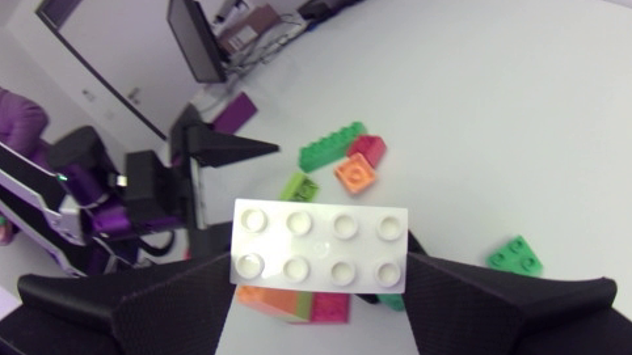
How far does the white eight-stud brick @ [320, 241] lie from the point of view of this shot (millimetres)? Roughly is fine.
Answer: 112
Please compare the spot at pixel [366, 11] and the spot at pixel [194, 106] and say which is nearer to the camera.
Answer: spot at pixel [366, 11]
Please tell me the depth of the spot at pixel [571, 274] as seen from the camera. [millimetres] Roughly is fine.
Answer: 140
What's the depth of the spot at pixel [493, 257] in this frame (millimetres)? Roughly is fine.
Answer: 171
